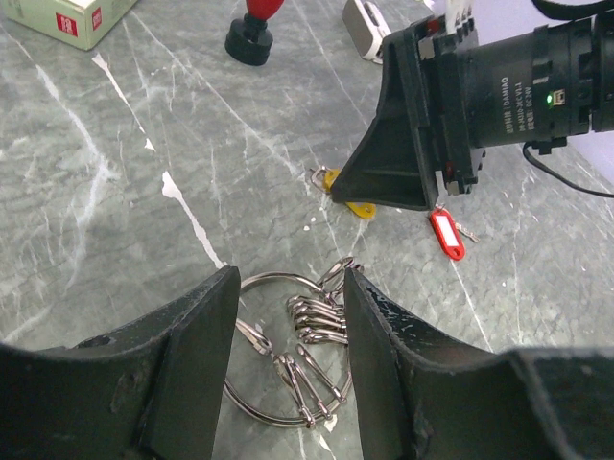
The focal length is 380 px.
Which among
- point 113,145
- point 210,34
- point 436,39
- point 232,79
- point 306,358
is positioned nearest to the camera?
point 436,39

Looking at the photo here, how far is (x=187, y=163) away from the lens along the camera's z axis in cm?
24.9

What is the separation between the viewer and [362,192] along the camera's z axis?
263mm

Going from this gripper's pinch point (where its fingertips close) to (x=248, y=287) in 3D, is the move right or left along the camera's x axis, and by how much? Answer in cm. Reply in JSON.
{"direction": "left", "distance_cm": 3.4}

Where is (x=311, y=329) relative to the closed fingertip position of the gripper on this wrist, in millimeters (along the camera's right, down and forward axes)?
(2, 37, 68)

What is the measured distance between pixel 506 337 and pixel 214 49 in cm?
34.0

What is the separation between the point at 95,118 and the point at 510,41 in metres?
0.25

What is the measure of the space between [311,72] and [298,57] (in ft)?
0.07

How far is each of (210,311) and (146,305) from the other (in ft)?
0.32

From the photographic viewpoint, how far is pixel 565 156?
1.756ft

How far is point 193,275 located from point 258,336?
49 mm

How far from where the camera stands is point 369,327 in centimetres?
8.9

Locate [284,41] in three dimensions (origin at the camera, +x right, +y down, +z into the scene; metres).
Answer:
(-0.023, -0.200, 0.391)

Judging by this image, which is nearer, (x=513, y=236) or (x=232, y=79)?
(x=232, y=79)

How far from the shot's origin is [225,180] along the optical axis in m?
0.25

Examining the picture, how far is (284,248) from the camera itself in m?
0.24

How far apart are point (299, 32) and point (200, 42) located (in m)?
0.13

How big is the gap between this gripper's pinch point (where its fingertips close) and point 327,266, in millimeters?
100

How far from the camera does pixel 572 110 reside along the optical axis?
7.06 inches

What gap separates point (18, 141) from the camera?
0.21 meters

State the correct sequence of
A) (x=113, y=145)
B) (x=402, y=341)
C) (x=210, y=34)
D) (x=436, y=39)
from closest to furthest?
1. (x=402, y=341)
2. (x=436, y=39)
3. (x=113, y=145)
4. (x=210, y=34)

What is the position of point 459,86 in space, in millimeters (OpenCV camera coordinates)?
(76, -73, 186)

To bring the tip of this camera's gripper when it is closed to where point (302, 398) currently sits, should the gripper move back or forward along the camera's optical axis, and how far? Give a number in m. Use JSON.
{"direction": "forward", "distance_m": 0.044}

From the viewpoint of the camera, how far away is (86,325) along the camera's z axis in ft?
0.56

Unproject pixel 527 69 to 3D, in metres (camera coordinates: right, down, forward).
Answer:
(0.108, -0.080, 0.182)

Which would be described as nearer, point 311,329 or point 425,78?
point 425,78

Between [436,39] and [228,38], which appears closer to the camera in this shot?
[436,39]
